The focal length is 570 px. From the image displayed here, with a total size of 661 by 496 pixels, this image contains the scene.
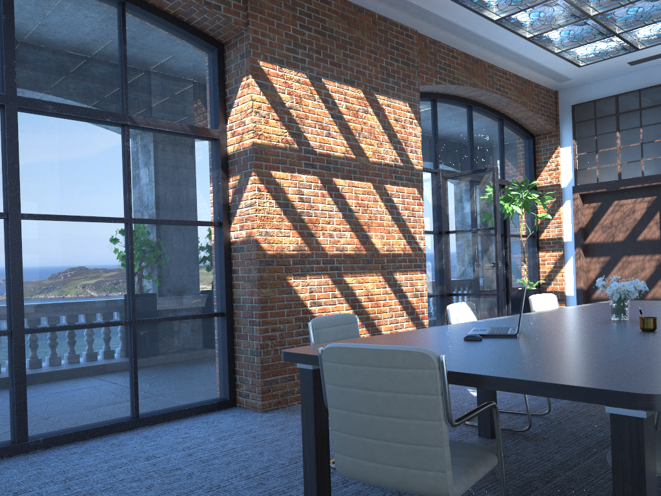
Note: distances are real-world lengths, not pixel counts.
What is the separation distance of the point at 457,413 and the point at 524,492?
173 centimetres

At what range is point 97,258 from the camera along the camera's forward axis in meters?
4.53

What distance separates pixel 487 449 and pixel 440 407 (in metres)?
0.64

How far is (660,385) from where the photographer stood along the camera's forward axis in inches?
70.4

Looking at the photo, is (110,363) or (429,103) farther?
(429,103)

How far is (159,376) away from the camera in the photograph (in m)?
4.86

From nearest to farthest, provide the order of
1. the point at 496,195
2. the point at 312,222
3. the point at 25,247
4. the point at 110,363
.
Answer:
1. the point at 25,247
2. the point at 110,363
3. the point at 312,222
4. the point at 496,195

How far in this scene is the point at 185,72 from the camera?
16.8ft

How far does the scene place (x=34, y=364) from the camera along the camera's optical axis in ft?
13.8

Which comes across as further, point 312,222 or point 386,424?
point 312,222

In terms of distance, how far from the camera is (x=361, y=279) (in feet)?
19.4

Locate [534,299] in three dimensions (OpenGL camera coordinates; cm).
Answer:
(195, -28, -547)

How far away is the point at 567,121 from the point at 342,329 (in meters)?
7.01

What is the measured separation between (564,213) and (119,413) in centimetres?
741

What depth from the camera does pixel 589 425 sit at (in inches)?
168

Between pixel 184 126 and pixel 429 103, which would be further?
pixel 429 103

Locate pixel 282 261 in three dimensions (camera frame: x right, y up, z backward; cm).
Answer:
(-44, 8, -520)

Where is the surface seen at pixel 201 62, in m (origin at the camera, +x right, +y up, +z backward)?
(-1.18, 1.90, -5.23)

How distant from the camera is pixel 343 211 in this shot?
576 cm

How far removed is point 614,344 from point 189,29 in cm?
429

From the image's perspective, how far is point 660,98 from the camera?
8.09 metres

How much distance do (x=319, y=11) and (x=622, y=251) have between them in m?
5.86

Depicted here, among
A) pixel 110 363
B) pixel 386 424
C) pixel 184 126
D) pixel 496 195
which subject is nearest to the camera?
pixel 386 424
